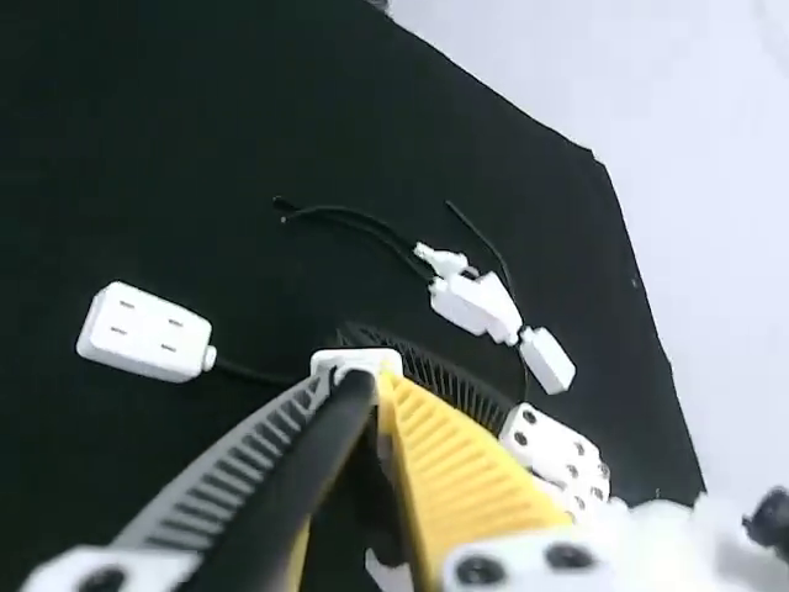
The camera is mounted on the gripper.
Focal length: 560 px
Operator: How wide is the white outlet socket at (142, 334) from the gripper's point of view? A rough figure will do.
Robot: Around 3 centimeters
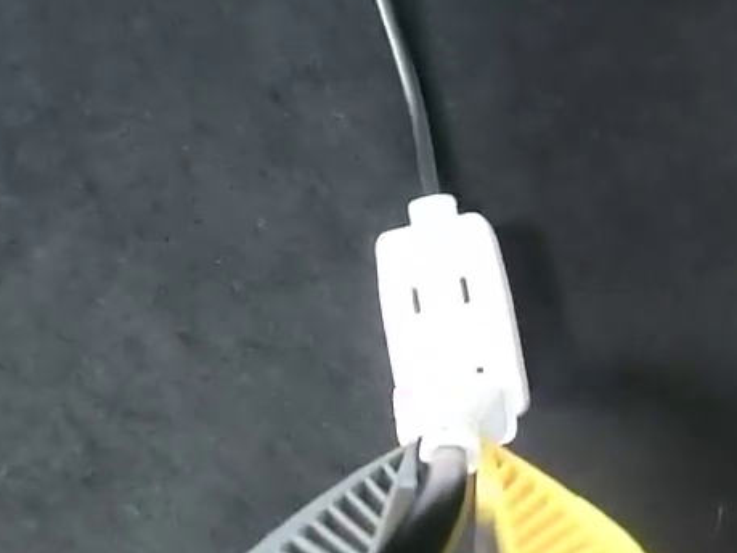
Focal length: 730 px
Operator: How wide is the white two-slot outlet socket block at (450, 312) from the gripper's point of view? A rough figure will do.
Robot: Around 3 centimeters
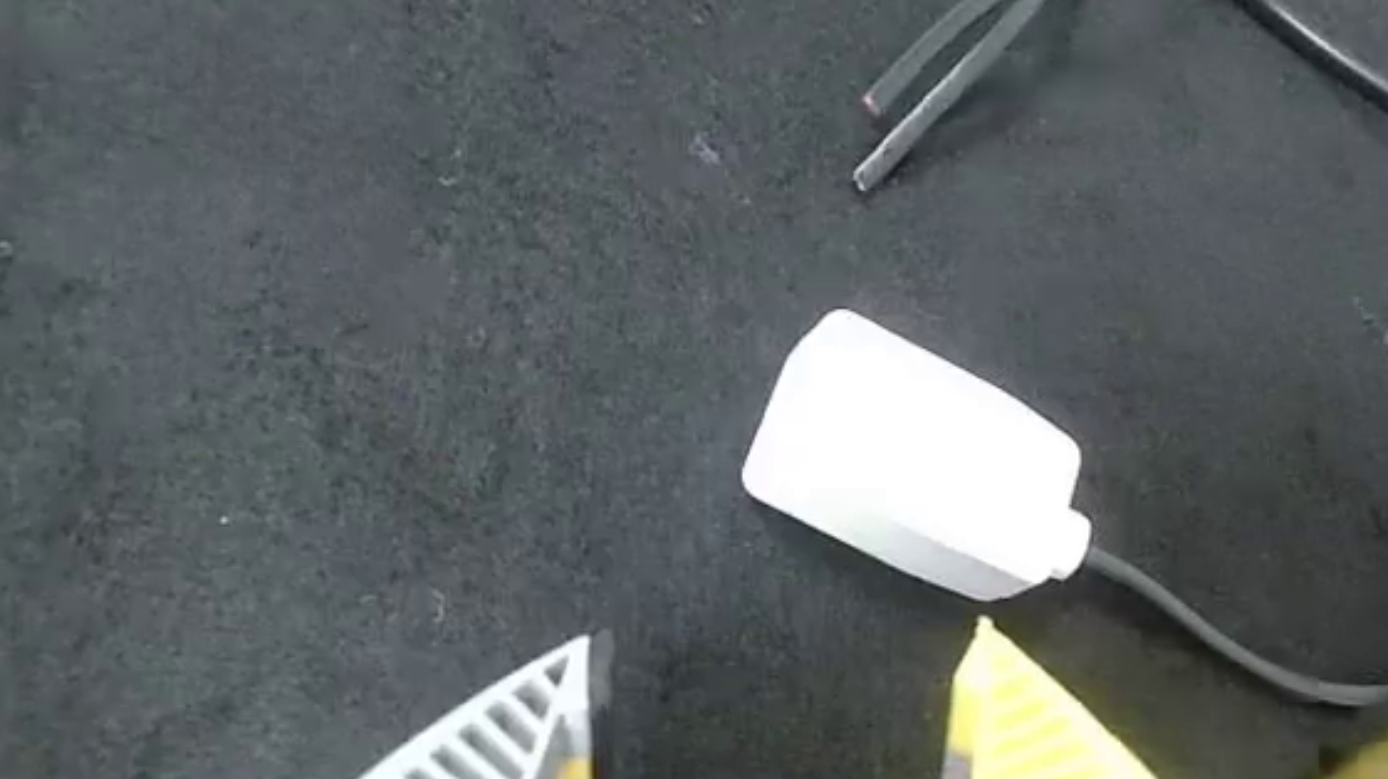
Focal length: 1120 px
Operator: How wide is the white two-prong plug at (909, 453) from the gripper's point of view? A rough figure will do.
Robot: Around 3 centimeters
